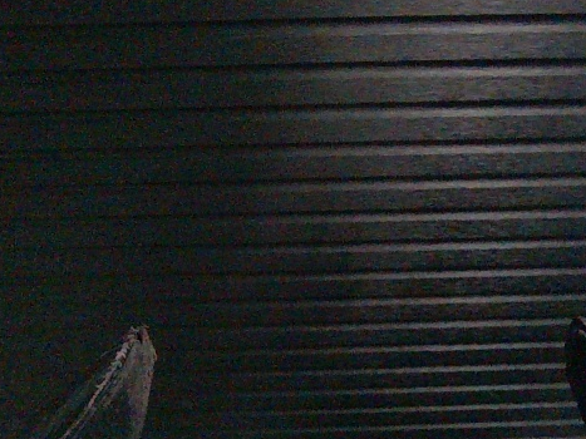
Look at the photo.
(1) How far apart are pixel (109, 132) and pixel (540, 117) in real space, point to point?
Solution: 0.247 m.
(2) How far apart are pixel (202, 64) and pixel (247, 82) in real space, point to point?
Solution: 0.026 m.
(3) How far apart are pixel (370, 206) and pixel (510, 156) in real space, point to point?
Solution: 0.088 m.
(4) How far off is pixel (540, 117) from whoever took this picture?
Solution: 0.285 m.
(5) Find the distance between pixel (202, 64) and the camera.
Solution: 0.276 m.
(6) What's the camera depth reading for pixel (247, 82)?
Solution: 0.279 m.
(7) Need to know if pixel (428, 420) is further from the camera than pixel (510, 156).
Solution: Yes.
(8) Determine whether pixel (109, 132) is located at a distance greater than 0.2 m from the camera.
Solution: Yes.
